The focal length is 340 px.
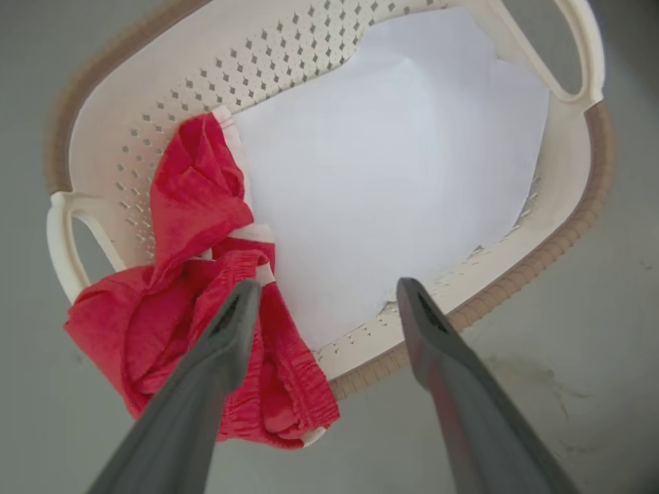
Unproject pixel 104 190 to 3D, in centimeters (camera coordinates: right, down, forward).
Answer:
(-14.3, -3.6, 21.0)

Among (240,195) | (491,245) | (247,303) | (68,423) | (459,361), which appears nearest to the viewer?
(459,361)

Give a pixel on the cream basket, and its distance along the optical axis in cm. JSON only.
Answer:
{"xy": [569, 225], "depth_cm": 18.8}

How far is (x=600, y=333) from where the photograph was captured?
334 millimetres

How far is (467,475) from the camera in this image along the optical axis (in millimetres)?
59

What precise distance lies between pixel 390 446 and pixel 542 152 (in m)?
0.284

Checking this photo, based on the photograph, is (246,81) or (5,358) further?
(5,358)

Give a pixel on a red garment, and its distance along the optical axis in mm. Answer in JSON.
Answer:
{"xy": [190, 308], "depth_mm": 195}

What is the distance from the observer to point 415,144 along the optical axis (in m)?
0.284

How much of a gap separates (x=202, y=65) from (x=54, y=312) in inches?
11.23

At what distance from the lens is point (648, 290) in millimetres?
339

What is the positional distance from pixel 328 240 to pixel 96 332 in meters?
0.170

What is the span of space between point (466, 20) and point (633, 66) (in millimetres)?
267

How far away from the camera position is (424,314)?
0.088 meters

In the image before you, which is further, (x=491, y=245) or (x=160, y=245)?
(x=491, y=245)

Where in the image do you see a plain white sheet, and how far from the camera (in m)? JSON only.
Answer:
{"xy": [404, 156], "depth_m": 0.284}

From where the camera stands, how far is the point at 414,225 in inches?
10.71

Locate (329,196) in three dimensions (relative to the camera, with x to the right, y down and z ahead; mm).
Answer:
(0, -42, 283)

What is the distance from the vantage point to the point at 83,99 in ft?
0.631

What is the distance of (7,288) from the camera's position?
32.5 cm
